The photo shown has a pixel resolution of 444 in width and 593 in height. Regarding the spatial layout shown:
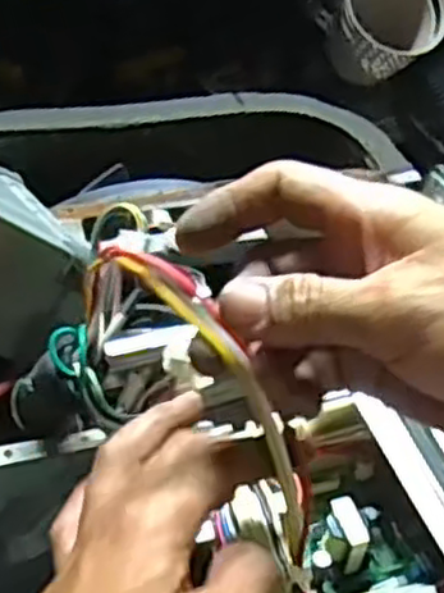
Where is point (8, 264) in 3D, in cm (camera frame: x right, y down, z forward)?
(-11.4, -1.7, 48.0)

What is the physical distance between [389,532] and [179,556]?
0.16 metres

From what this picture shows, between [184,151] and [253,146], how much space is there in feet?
0.19

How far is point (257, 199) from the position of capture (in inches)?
12.83

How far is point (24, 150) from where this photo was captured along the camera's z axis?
2.215 ft

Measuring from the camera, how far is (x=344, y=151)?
70.6cm

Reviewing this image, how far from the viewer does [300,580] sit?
35.8 centimetres

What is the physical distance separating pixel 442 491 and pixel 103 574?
158 millimetres

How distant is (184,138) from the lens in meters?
0.71

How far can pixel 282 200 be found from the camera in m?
0.32

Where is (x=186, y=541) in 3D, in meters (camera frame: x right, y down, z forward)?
(-0.012, 0.083, 0.300)

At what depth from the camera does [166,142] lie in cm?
70.9

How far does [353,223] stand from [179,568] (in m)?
0.13

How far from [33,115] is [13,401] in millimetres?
266

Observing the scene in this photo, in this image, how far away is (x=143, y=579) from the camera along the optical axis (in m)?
0.28

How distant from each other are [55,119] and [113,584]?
46.7 cm

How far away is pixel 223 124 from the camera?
0.71 meters

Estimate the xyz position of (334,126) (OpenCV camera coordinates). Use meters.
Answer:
(0.091, -0.137, 0.707)
